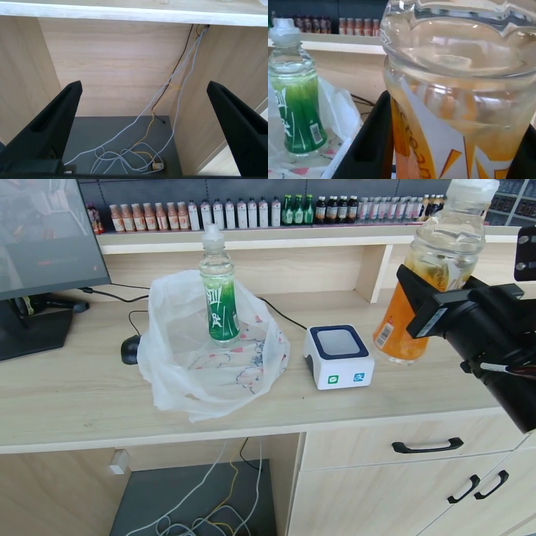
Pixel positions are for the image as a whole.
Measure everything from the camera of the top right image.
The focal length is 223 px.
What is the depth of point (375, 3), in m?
1.800
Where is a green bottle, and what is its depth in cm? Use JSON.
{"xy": [294, 90], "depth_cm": 34.8}
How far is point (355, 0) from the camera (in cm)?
182.2
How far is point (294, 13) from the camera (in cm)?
193.4
